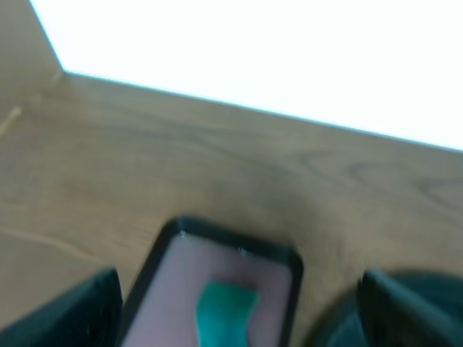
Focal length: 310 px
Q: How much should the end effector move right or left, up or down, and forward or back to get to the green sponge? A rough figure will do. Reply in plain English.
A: Relative to the gripper's fingertips, the green sponge is positioned 1 centimetre left, 22 centimetres down and 19 centimetres forward.
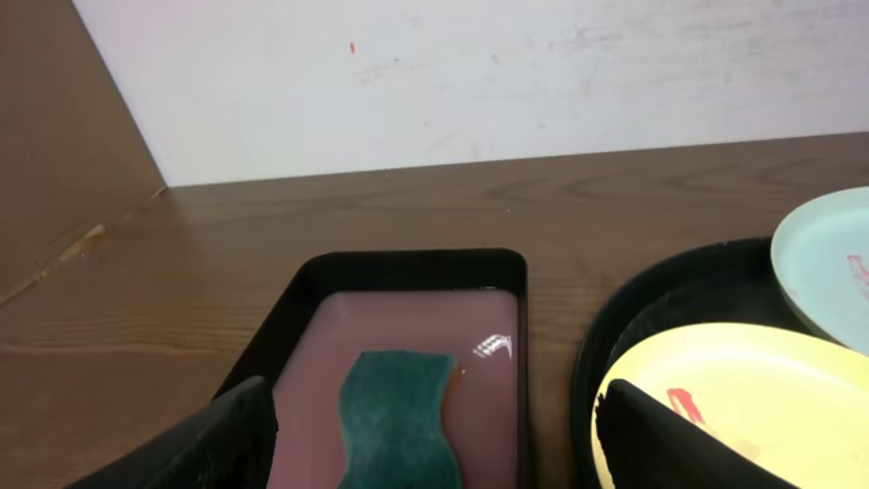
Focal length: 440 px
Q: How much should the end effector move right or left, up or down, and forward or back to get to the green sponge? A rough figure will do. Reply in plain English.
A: Relative to the gripper's fingertips, the green sponge is positioned 3 centimetres left, 12 centimetres down and 12 centimetres forward.
